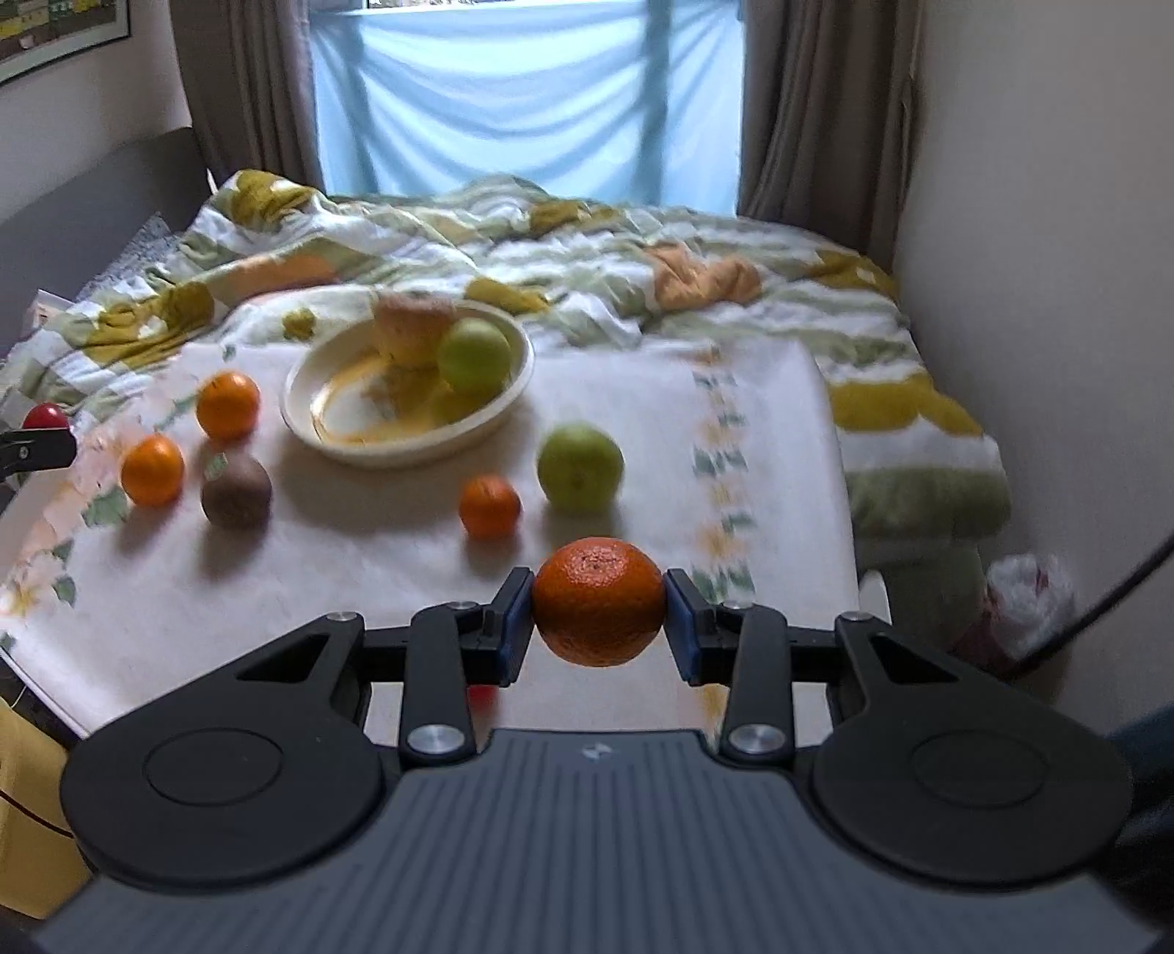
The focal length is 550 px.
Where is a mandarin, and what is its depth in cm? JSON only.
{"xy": [599, 600], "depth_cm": 11.9}
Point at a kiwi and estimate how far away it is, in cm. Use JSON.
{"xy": [237, 492], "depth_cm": 29.4}
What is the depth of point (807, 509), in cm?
32.5
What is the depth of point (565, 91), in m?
1.307
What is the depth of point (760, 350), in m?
0.456
